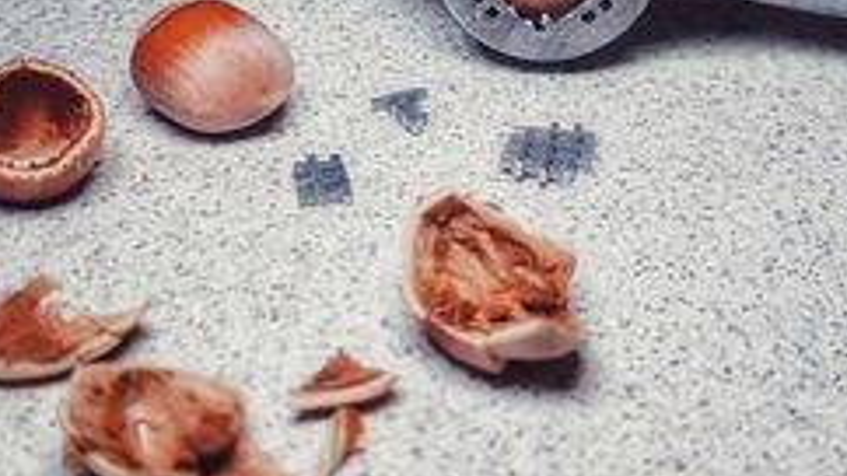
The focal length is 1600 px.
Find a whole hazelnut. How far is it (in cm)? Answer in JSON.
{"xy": [211, 68], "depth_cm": 20.2}
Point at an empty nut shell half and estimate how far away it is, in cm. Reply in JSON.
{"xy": [36, 337], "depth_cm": 17.7}
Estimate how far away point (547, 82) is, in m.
0.22
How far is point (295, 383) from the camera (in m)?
0.17
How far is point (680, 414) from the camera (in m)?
0.17
